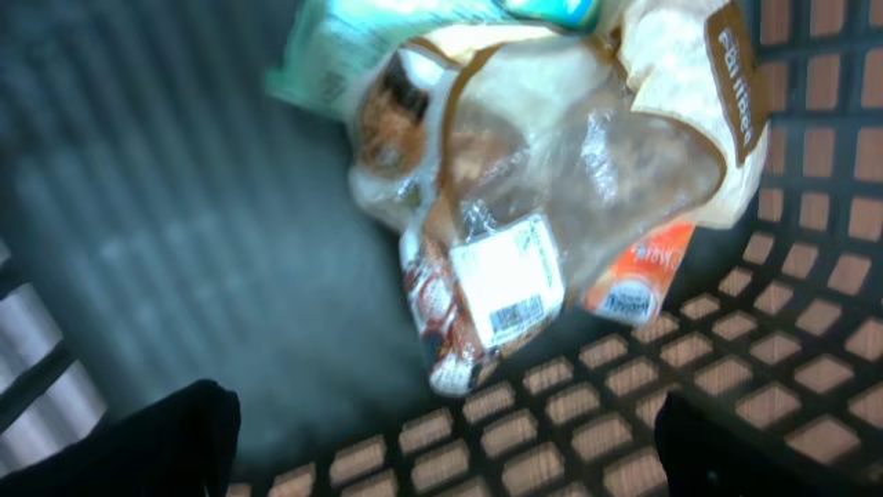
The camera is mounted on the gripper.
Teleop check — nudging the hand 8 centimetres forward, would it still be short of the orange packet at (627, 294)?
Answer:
Yep.
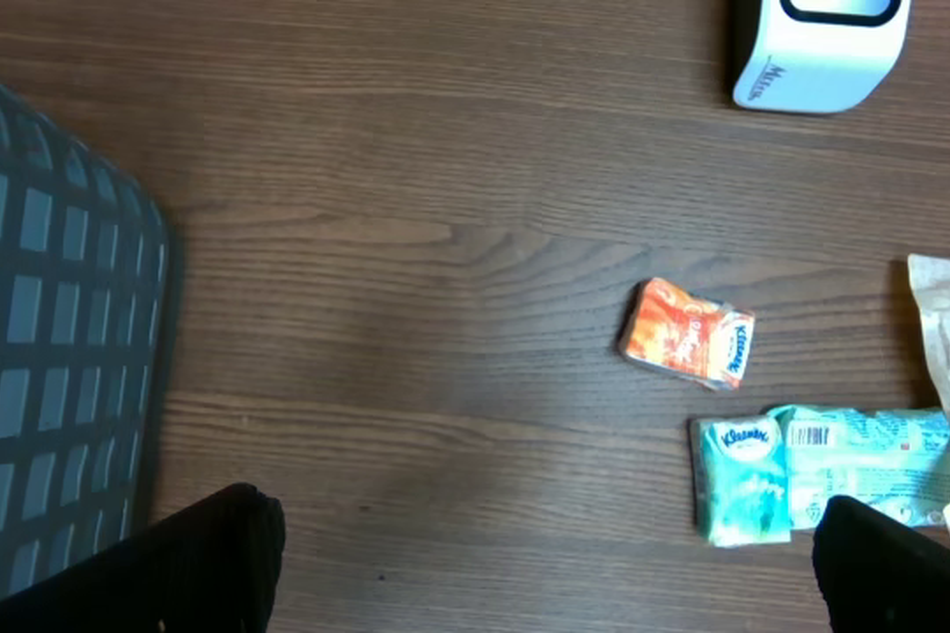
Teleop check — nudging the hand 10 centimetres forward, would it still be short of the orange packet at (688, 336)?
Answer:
Yep.
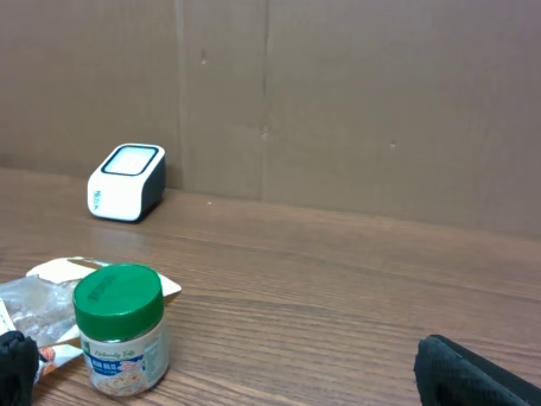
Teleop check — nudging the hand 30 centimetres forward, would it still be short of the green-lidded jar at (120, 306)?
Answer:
Nope.
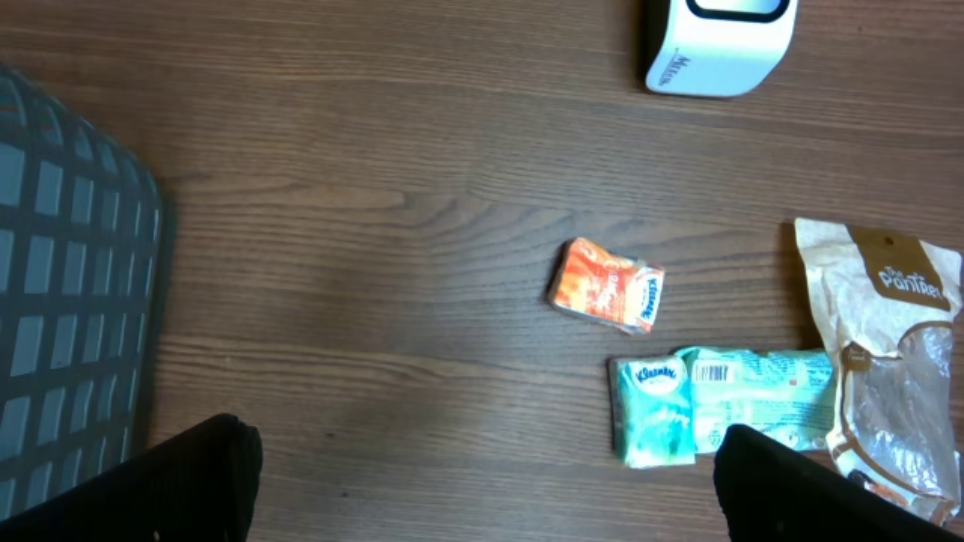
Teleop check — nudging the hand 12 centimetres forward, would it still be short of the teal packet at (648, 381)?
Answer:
Yep.
